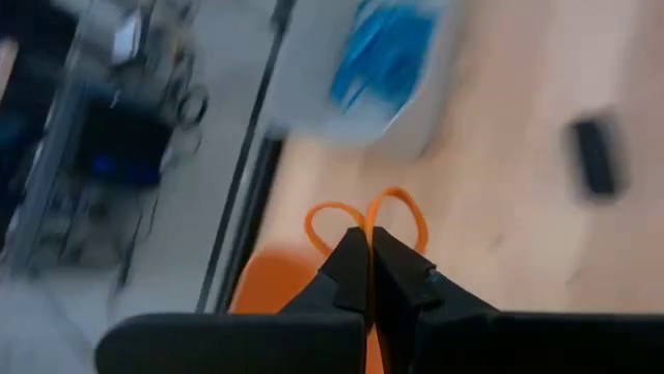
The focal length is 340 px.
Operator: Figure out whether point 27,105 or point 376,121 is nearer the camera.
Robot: point 376,121
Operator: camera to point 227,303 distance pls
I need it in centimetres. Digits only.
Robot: 37.9
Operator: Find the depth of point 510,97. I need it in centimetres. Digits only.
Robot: 26.7
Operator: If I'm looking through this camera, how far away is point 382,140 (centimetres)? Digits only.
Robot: 24.8
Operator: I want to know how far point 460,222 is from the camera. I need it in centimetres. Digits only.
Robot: 26.8
